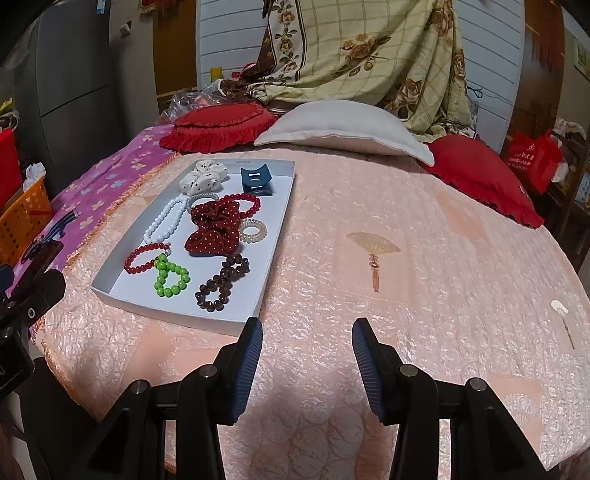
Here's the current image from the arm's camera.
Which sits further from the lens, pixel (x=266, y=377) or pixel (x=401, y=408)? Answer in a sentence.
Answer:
Comparing how far pixel (x=401, y=408) and pixel (x=266, y=377) are from the camera, the farther is pixel (x=266, y=377).
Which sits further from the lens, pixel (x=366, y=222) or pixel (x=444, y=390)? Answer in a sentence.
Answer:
Comparing how far pixel (x=444, y=390) and pixel (x=366, y=222) are from the camera, the farther is pixel (x=366, y=222).
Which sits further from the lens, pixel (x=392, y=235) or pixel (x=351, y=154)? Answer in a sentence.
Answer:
Comparing how far pixel (x=351, y=154) and pixel (x=392, y=235) are from the camera, the farther is pixel (x=351, y=154).
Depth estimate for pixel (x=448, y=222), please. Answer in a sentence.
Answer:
Relative to the camera, pixel (x=448, y=222) sits at a depth of 37.2 cm.
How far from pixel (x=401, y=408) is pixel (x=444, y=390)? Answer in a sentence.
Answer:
The segment joining pixel (x=444, y=390) and pixel (x=401, y=408) has a length of 1.9 cm.
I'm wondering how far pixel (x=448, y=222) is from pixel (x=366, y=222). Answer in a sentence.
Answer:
As the crow flies, pixel (x=366, y=222) to pixel (x=448, y=222) is 16.7 cm.
